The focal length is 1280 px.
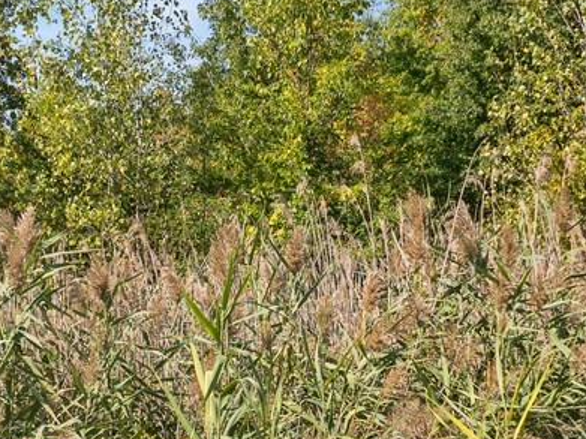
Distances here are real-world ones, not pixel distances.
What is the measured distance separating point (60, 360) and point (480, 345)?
150 cm

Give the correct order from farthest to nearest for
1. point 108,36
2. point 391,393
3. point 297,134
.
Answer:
point 297,134 → point 108,36 → point 391,393

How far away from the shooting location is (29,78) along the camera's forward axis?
1437 centimetres

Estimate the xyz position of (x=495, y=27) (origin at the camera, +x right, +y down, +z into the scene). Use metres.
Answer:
(4.08, -3.86, 26.03)

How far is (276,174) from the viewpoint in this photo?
1816 cm

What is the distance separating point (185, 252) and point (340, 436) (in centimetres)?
437

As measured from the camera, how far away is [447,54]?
29.8 meters

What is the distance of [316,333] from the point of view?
15.3ft

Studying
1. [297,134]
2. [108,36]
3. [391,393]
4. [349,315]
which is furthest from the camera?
[297,134]

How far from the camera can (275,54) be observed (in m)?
18.9

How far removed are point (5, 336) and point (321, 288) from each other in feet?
4.49

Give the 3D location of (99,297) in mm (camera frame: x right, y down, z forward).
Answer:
(-664, 269, 4397)

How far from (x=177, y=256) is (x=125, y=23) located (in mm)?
5585

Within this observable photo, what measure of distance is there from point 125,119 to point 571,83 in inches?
201

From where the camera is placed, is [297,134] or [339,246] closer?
[339,246]

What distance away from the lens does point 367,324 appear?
4392 millimetres

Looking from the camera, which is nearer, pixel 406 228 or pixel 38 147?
pixel 406 228

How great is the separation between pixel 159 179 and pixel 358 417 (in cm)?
996

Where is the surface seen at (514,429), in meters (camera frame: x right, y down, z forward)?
(0.73, 0.69, 4.19)

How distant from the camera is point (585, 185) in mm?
13200

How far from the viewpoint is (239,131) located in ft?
60.8

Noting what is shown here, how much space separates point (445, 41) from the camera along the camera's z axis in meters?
30.2

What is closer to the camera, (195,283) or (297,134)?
(195,283)
